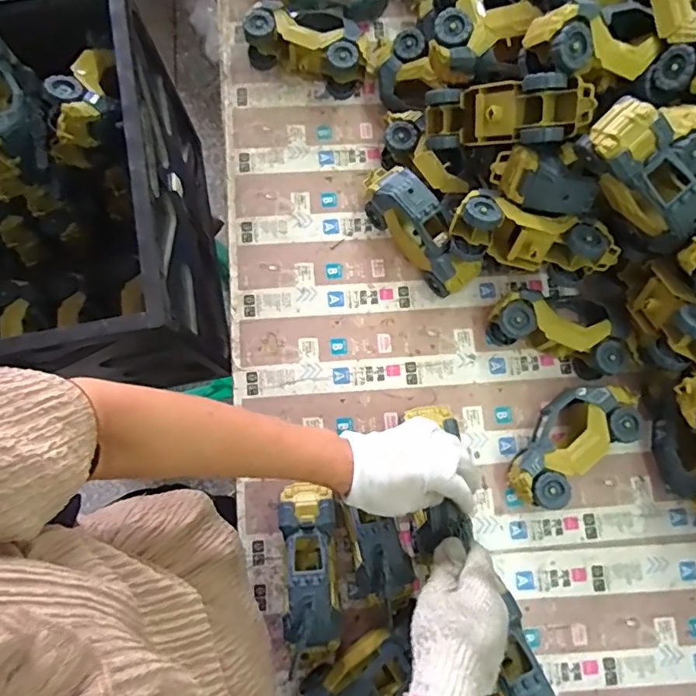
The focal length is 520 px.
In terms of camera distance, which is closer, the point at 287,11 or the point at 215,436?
the point at 215,436

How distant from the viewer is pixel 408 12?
27.63 inches

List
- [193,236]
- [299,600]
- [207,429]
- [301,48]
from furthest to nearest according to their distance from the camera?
1. [193,236]
2. [301,48]
3. [299,600]
4. [207,429]

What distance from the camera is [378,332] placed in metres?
0.628

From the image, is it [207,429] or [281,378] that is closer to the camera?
[207,429]

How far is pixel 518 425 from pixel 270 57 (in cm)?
56.1

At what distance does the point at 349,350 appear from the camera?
2.038 ft

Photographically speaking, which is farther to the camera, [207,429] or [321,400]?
[321,400]

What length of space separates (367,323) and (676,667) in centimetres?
51.0

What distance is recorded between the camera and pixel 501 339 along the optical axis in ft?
2.058

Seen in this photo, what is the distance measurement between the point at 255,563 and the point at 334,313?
0.974 ft

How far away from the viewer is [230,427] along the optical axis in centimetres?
40.3

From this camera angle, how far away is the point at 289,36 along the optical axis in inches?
25.20

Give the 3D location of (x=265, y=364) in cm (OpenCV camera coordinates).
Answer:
(-9.8, 2.0, 61.5)

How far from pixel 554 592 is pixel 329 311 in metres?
0.410

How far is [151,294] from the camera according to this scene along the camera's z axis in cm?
51.0

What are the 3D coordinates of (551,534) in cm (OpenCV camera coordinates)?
(23.3, 21.3, 59.6)

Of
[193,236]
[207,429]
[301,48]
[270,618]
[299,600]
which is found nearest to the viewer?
[207,429]

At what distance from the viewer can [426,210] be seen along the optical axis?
57.2cm

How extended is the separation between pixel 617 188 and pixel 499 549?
0.400 metres

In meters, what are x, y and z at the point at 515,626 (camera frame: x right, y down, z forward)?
(0.168, 0.280, 0.523)

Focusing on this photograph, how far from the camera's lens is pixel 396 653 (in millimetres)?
508

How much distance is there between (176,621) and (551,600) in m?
0.434
